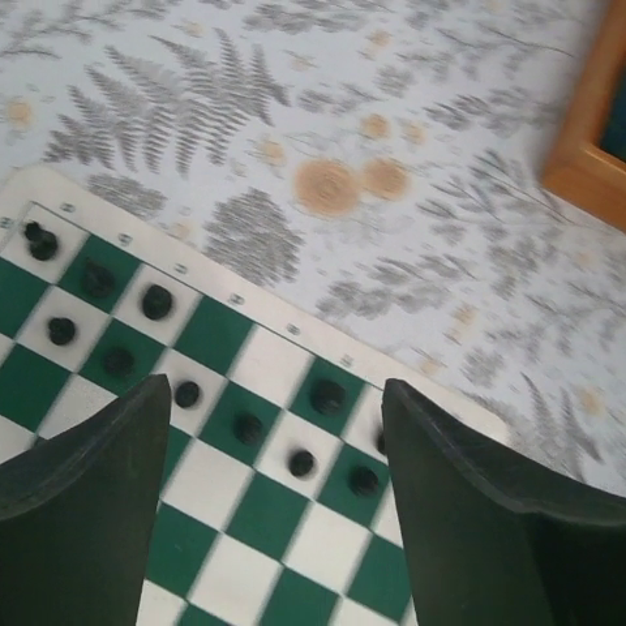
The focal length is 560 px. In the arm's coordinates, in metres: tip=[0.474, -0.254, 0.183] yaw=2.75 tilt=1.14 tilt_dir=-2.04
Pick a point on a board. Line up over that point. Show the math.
Board: at (274, 548)
Where the gripper would land: (229, 431)
Error right in the picture ≈ 0.026 m
Error up in the picture ≈ -0.062 m
Picture right, in the arm's axes = (cos(yaw), sin(yaw)) = (cos(2.75), sin(2.75)) = (-0.924, 0.382)
Picture up, in the arm's axes = (-sin(yaw), cos(yaw)) = (-0.382, -0.924)
Move = error right × picture right + error up × picture up = 0.026 × (-0.924, 0.382) + (-0.062) × (-0.382, -0.924) = (0.000, 0.067) m
Goal = tip + move = (0.474, -0.254) + (0.000, 0.067) = (0.474, -0.187) m
Distance to move = √(0.000² + 0.067²) = 0.067 m
Already lined up (within 0.02 m)? 0.067 ≥ 0.02, so no
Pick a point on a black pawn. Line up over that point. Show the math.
Black pawn: at (59, 326)
Where the gripper would land: (229, 431)
Error right in the picture ≈ -0.095 m
Error up in the picture ≈ 0.054 m
Picture right, in the arm's axes = (cos(yaw), sin(yaw)) = (cos(2.75), sin(2.75)) = (-0.924, 0.382)
Picture up, in the arm's axes = (-sin(yaw), cos(yaw)) = (-0.382, -0.924)
Move = error right × picture right + error up × picture up = -0.095 × (-0.924, 0.382) + 0.054 × (-0.382, -0.924) = (0.067, -0.086) m
Goal = tip + move = (0.474, -0.254) + (0.067, -0.086) = (0.541, -0.340) m
Distance to move = √(0.067² + (-0.086)²) = 0.109 m
Already lined up (within 0.02 m)? 0.109 ≥ 0.02, so no
